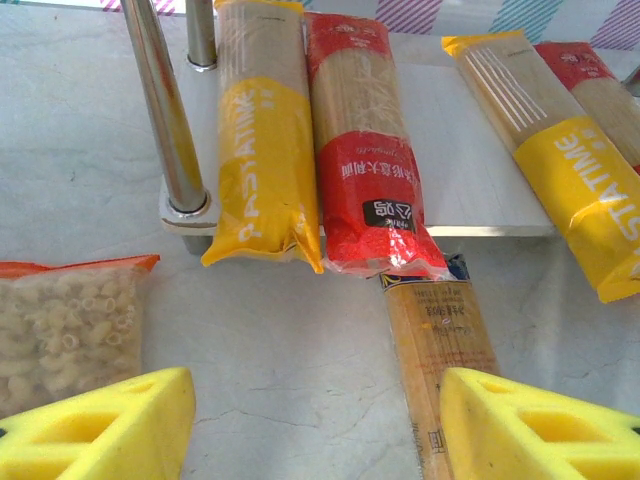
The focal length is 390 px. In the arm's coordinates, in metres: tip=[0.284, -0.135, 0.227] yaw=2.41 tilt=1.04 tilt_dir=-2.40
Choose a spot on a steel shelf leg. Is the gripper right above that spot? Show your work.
Steel shelf leg: at (165, 110)
Where the gripper would land: (266, 457)
Gap right in the picture ≈ -0.070 m
Gap up in the picture ≈ 0.143 m
Picture right, in the arm's axes = (cos(yaw), sin(yaw)) = (cos(2.41), sin(2.41)) = (-0.744, 0.668)
Picture up, in the arm's axes = (-sin(yaw), cos(yaw)) = (-0.668, -0.744)
Move = gap right × picture right + gap up × picture up = -0.070 × (-0.744, 0.668) + 0.143 × (-0.668, -0.744) = (-0.043, -0.153) m
Target = tip + move = (0.284, -0.135) + (-0.043, -0.153) = (0.241, -0.288) m
Distance to move = √((-0.043)² + (-0.153)²) = 0.159 m
Lined up (within 0.02 m)? 0.159 ≥ 0.02, so no
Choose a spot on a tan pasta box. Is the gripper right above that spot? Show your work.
Tan pasta box: at (440, 340)
Where the gripper would land: (266, 457)
Gap right in the picture ≈ 0.124 m
Gap up in the picture ≈ 0.076 m
Picture right, in the arm's axes = (cos(yaw), sin(yaw)) = (cos(2.41), sin(2.41)) = (-0.744, 0.668)
Picture up, in the arm's axes = (-sin(yaw), cos(yaw)) = (-0.668, -0.744)
Move = gap right × picture right + gap up × picture up = 0.124 × (-0.744, 0.668) + 0.076 × (-0.668, -0.744) = (-0.143, 0.026) m
Target = tip + move = (0.284, -0.135) + (-0.143, 0.026) = (0.141, -0.109) m
Distance to move = √((-0.143)² + 0.026²) = 0.145 m
Lined up (within 0.02 m)? 0.145 ≥ 0.02, so no
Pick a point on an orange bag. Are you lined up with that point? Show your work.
Orange bag: at (65, 320)
Where the gripper would land: (266, 457)
Gap right in the picture ≈ -0.137 m
Gap up in the picture ≈ 0.073 m
Picture right, in the arm's axes = (cos(yaw), sin(yaw)) = (cos(2.41), sin(2.41)) = (-0.744, 0.668)
Picture up, in the arm's axes = (-sin(yaw), cos(yaw)) = (-0.668, -0.744)
Move = gap right × picture right + gap up × picture up = -0.137 × (-0.744, 0.668) + 0.073 × (-0.668, -0.744) = (0.053, -0.146) m
Target = tip + move = (0.284, -0.135) + (0.053, -0.146) = (0.337, -0.281) m
Distance to move = √(0.053² + (-0.146)²) = 0.155 m
Lined up (within 0.02 m)? 0.155 ≥ 0.02, so no
